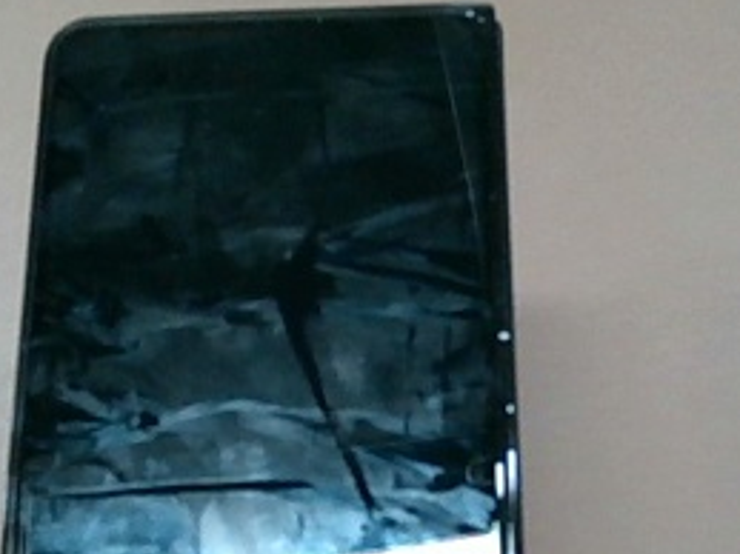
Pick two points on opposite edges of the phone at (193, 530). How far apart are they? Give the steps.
Physical size ≈ 6.8 cm
Edges: (7, 529), (518, 533)
Size in the image = sqrt((518 - 7)^2 + (533 - 529)^2) = 511 px
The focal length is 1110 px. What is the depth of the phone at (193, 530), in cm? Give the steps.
Depth = focal length * physical size / size in the image = 1110 * 6.8 / 511 = 14.8 cm
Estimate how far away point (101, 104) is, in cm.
16.6
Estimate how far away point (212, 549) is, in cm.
14.6
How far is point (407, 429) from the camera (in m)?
0.149
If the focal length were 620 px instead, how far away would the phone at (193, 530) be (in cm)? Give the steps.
Depth = focal length * physical size / size in the image = 620 * 6.8 / 511 = 8.3 cm
